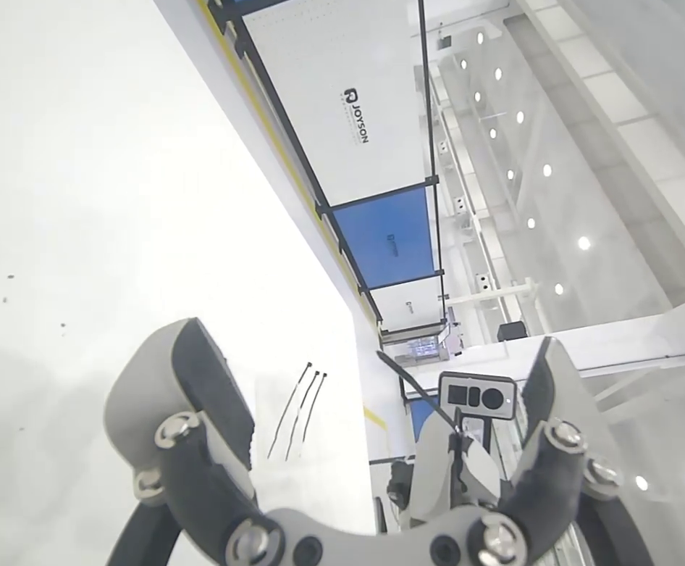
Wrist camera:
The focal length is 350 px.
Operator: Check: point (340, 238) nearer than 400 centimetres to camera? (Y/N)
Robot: Y
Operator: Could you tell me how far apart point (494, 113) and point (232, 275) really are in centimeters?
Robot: 620 centimetres
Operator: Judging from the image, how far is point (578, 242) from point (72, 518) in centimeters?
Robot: 476 centimetres
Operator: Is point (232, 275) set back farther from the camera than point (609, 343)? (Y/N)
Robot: N
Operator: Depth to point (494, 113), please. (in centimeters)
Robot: 534 centimetres
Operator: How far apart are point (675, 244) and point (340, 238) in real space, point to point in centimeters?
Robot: 296 centimetres
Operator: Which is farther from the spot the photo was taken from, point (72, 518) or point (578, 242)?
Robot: point (578, 242)
